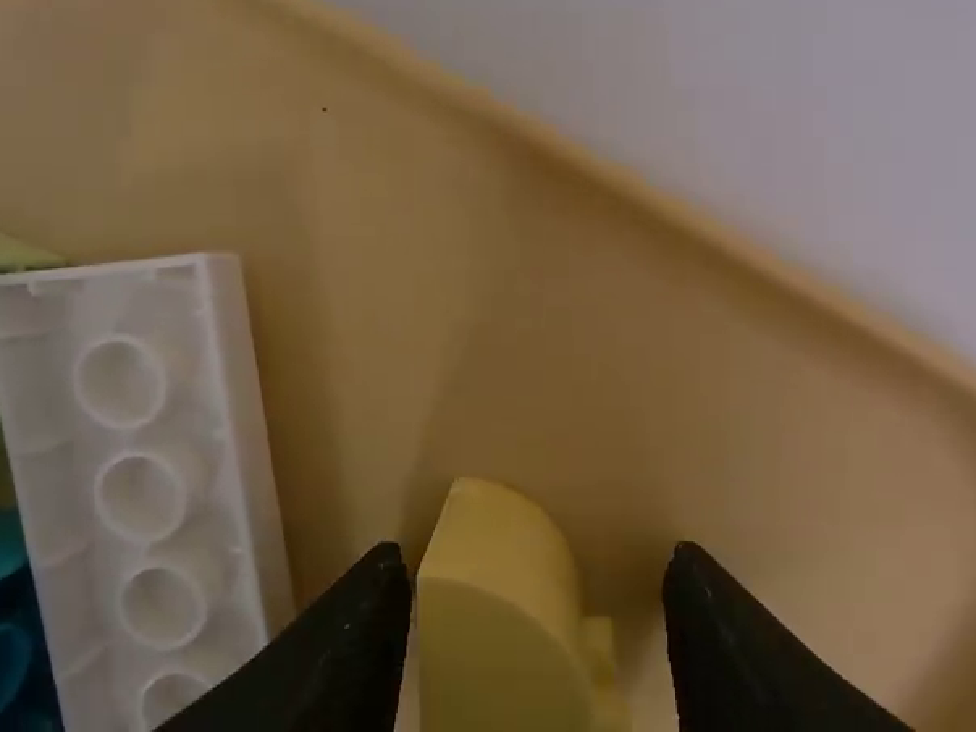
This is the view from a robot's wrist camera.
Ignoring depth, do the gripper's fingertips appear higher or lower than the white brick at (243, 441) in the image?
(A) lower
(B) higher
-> (A) lower
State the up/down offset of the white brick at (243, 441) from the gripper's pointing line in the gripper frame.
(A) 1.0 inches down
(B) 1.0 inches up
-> (B) 1.0 inches up
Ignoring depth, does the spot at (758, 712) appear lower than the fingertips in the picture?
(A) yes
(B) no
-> (A) yes
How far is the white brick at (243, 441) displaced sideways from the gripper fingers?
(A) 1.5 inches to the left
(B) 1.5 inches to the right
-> (A) 1.5 inches to the left
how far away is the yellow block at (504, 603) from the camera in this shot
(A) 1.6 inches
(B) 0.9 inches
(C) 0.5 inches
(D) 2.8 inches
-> (D) 2.8 inches
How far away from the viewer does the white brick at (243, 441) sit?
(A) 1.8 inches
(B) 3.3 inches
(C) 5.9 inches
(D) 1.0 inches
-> (B) 3.3 inches
